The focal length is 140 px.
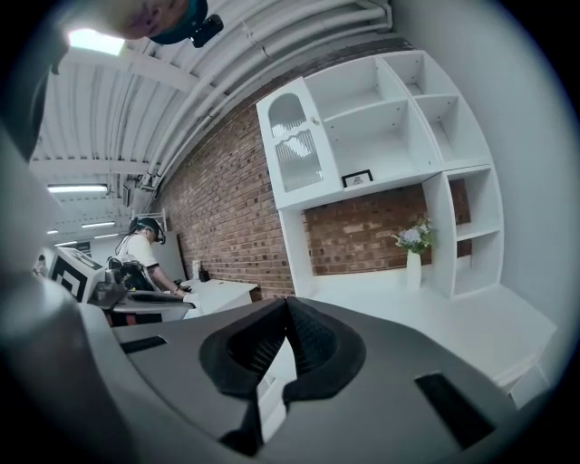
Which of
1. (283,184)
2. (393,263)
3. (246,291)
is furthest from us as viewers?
(246,291)

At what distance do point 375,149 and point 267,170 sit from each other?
731 mm

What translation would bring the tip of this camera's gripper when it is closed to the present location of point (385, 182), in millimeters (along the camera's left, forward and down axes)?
(-359, 318, -218)

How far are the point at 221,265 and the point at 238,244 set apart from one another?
1.340 feet

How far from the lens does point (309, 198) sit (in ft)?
1.755

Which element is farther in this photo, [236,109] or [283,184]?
[236,109]

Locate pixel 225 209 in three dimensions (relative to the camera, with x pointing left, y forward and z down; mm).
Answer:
(613, 1247, -176)

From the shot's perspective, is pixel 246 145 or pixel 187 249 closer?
pixel 246 145

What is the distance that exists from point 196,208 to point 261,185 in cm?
107.1

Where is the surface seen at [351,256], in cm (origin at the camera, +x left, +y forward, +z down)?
(-37.6, 77.5, 17.4)

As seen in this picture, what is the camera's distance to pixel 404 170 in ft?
1.775

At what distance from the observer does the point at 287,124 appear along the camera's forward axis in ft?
1.798

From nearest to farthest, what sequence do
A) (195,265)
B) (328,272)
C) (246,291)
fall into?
(328,272), (246,291), (195,265)

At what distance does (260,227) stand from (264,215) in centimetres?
10.8

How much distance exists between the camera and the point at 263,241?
1072mm

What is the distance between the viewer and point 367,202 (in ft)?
2.311

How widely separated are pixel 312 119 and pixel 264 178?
0.605m

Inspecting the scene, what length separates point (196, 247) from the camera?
5.275ft

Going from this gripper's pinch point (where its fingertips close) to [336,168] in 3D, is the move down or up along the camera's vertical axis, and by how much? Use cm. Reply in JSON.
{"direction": "up", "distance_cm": 27.8}

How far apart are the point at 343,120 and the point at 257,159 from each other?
736 mm

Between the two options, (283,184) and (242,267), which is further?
(242,267)

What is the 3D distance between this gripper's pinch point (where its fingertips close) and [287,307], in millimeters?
14

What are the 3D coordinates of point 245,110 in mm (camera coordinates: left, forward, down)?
(418, 1041, -1133)

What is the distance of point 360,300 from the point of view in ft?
1.870

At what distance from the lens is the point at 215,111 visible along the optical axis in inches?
40.52

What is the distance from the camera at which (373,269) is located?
0.716 metres

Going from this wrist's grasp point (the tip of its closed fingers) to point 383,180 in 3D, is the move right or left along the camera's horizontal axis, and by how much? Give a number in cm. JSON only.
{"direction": "right", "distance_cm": 34.6}
